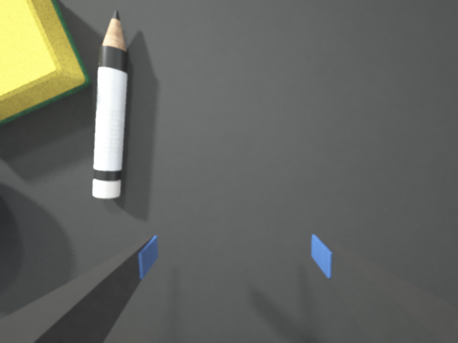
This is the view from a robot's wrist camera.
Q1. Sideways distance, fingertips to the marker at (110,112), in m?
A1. 0.084 m left

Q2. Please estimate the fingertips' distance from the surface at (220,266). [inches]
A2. 2.2 in

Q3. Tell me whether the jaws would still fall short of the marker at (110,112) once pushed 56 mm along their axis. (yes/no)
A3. no

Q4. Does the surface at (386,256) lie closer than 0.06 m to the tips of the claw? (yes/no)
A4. no

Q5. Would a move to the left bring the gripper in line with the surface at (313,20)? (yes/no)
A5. no

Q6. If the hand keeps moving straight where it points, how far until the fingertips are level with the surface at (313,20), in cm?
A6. 3.4 cm

